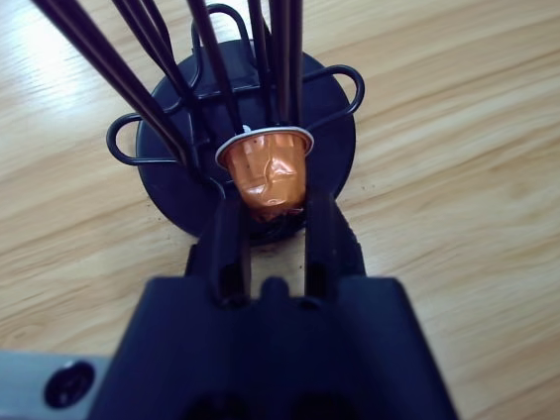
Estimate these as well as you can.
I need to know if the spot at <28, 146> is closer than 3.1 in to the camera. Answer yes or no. no
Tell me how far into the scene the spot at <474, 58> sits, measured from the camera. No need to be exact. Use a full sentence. The z-distance from the camera to the spot at <474, 58> is 6 in.
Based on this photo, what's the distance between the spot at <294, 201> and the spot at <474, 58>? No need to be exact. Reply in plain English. Straight-line distance, the spot at <294, 201> to the spot at <474, 58>: 5 in.
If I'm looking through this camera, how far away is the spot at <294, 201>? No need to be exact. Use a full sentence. Measured from the camera, the spot at <294, 201> is 4 in away.
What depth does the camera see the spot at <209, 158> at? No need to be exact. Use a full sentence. Along the camera's viewing axis, the spot at <209, 158> is 6 in out.
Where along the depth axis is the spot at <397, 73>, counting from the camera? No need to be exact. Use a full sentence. The range from the camera to the spot at <397, 73> is 6 in.
